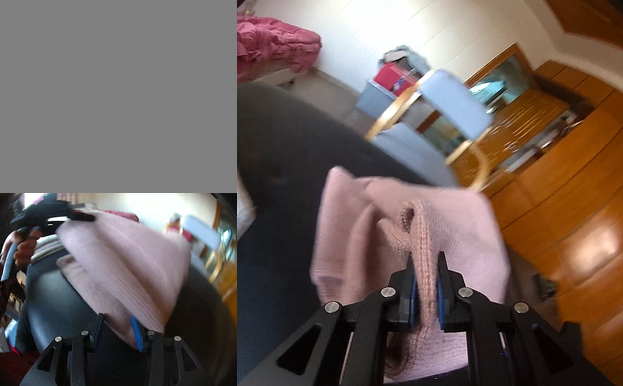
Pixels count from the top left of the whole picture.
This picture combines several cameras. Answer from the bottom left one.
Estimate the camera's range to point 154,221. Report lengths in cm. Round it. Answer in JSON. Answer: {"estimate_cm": 171}
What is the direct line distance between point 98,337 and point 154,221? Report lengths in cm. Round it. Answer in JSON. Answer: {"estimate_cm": 269}
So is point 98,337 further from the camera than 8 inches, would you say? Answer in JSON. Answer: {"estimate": false}
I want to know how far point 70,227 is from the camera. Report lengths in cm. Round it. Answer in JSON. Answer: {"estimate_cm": 13}
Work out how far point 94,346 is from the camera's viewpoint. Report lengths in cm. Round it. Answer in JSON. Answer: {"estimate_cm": 7}
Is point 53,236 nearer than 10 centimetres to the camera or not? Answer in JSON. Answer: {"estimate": false}
